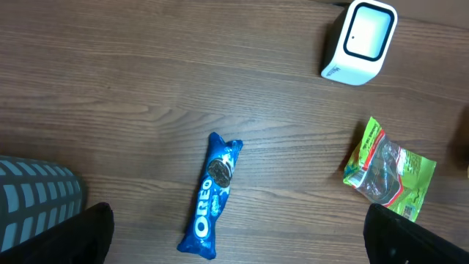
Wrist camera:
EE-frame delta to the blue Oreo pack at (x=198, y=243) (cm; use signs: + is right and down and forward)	-6, +24, +18
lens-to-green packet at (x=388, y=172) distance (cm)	42
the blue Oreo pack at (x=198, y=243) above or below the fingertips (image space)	below
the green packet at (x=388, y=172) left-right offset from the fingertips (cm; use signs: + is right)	+27
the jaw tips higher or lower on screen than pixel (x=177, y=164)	lower
